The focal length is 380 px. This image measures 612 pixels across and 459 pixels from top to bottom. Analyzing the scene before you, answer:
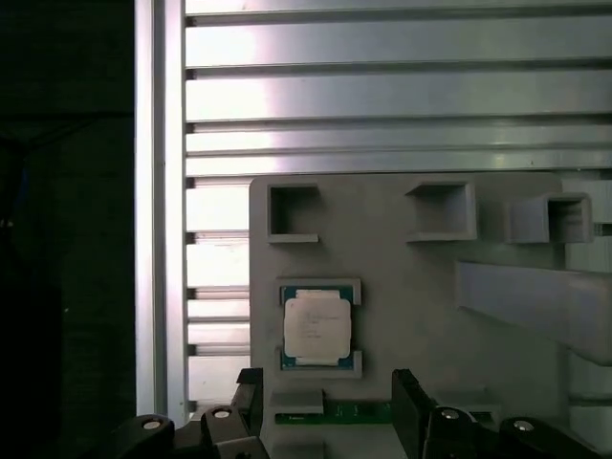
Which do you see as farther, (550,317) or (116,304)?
(116,304)

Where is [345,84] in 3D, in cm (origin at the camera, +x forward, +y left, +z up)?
(27.3, -3.0, 10.7)

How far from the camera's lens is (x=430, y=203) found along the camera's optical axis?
0.262 meters

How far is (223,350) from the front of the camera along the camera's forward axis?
270 mm

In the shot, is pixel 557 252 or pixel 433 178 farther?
pixel 557 252

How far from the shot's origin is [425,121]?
0.272 m

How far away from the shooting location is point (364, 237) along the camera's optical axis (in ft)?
0.862

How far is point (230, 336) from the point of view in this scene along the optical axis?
0.269 meters

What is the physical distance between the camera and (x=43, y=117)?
3.052 feet

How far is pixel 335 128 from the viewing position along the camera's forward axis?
0.897 ft

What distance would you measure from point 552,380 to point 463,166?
0.159 m

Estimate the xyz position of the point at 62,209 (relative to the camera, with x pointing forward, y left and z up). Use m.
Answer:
(1.130, 0.725, 0.070)

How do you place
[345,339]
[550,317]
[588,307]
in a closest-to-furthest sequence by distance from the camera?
1. [588,307]
2. [550,317]
3. [345,339]

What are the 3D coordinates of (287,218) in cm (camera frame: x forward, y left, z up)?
(26.5, 1.2, 1.0)

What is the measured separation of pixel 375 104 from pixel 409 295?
138 millimetres

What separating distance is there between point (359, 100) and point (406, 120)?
0.122ft

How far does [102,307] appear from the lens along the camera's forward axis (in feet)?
3.648

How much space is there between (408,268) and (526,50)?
7.07 inches

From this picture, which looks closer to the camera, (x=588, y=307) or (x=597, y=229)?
(x=588, y=307)

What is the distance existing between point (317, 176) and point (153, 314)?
15.3 centimetres

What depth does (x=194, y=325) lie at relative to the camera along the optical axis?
0.887ft

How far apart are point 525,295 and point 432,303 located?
0.089m

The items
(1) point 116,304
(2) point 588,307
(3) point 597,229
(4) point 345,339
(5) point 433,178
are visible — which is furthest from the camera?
(1) point 116,304
